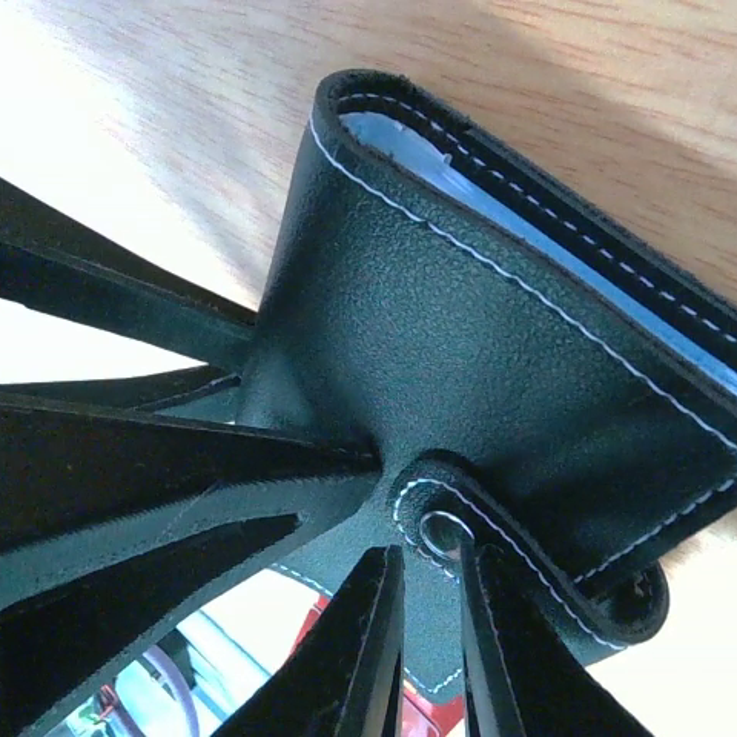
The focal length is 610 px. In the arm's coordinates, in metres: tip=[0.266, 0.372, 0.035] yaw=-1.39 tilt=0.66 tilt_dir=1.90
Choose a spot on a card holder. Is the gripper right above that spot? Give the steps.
Card holder: pixel (456, 310)
Where the gripper would land: (443, 565)
Offset right in the picture ≈ 0.000 m
Offset up in the picture ≈ 0.045 m
Picture right, in the arm's axes = (cos(yaw), sin(yaw)) = (cos(-1.39), sin(-1.39)) = (0.180, -0.984)
Picture up, in the arm's axes = (-sin(yaw), cos(yaw)) = (0.984, 0.180)
Move = offset right * picture right + offset up * picture up = 0.000 * (0.180, -0.984) + 0.045 * (0.984, 0.180) = (0.044, 0.008) m
New position = tip + move = (0.266, 0.372) + (0.044, 0.008) = (0.310, 0.380) m
Length of the move = sqrt(0.044^2 + 0.008^2) = 0.045 m
Lined up (within 0.02 m)? 0.045 >= 0.02, so no
